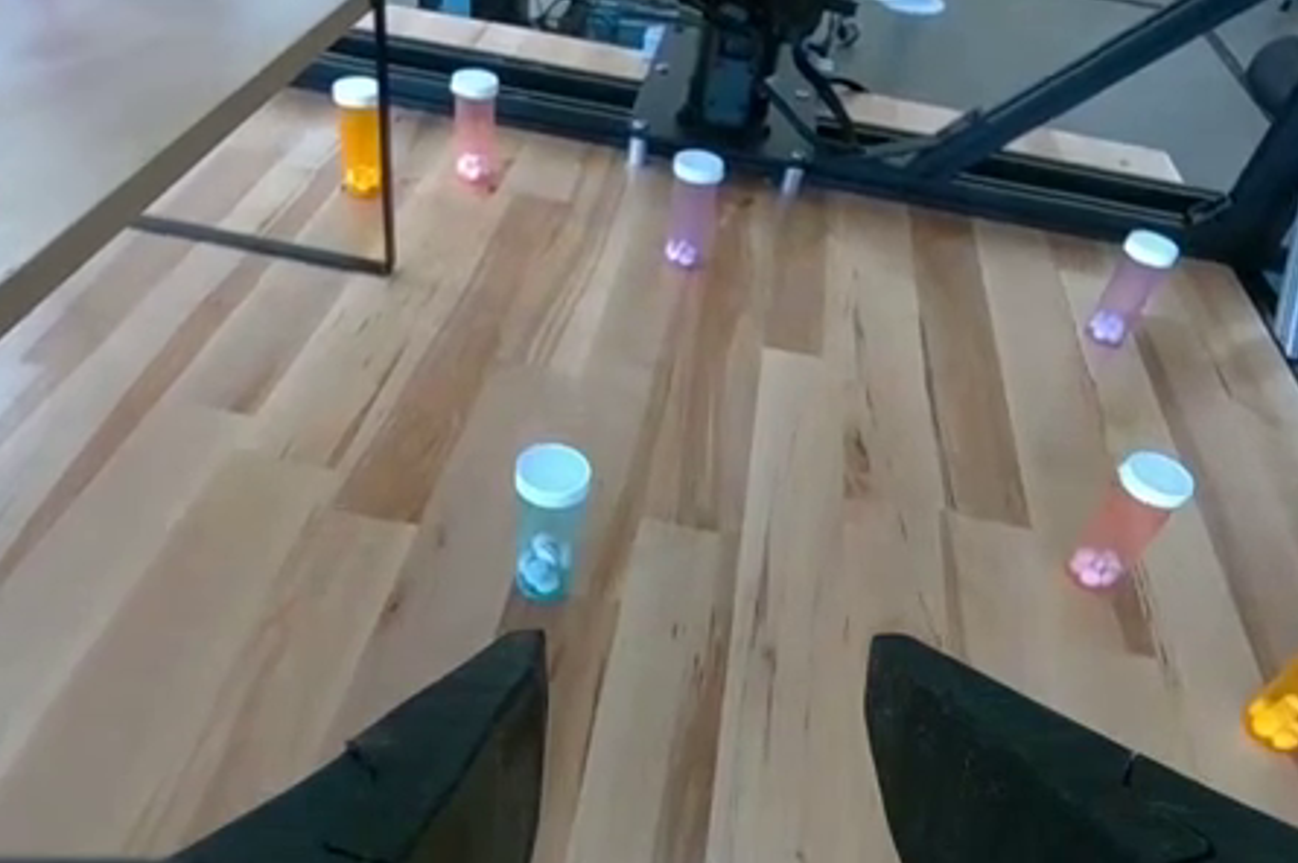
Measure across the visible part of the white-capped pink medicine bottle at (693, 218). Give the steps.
Actual size ~ 6.6 cm
Edges: (689, 267), (701, 148)
Size in pixels = sqrt((701 - 689)**2 + (267 - 148)**2) = 120 px
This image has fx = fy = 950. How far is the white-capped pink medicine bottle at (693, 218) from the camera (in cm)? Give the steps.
Depth = focal length * actual size / size in pixels = 950 * 6.6 / 120 = 52.2 cm
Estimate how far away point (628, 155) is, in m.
0.65
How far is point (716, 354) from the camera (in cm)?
49.8
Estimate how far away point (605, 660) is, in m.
0.35
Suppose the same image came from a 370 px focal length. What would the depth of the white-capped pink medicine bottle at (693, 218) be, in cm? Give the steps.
Depth = focal length * actual size / size in pixels = 370 * 6.6 / 120 = 20.4 cm
